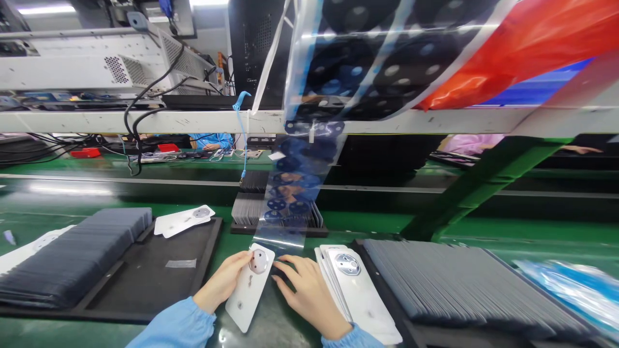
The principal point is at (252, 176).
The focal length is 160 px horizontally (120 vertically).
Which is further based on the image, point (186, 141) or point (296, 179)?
point (186, 141)

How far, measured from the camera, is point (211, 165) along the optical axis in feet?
3.85

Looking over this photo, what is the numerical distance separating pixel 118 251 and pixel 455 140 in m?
2.45

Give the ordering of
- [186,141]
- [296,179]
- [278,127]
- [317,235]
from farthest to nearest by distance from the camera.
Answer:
[186,141] > [317,235] > [296,179] > [278,127]

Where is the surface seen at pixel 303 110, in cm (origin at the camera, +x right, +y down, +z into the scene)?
(5.8, -10.1, 17.8)

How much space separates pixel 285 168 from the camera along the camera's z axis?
336 millimetres

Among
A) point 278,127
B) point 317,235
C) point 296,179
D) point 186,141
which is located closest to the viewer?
point 278,127

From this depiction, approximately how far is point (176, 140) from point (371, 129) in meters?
1.95

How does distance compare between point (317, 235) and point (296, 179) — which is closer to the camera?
point (296, 179)

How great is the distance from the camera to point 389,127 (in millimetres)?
281

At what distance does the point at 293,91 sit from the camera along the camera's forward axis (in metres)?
0.15

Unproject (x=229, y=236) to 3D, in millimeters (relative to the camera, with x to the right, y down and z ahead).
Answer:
(-73, 258, 500)

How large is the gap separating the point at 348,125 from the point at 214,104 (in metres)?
0.26

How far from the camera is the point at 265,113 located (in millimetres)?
280

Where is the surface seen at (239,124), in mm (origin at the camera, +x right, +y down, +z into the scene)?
(-25, -129, 295)

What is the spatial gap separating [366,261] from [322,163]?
1.153 ft

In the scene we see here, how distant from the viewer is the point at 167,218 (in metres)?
0.53

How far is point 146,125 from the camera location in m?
0.31

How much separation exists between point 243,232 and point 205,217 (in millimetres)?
144

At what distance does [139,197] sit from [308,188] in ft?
5.68

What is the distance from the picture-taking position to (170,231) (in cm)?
47.4

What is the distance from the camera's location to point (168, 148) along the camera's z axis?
128.3 cm
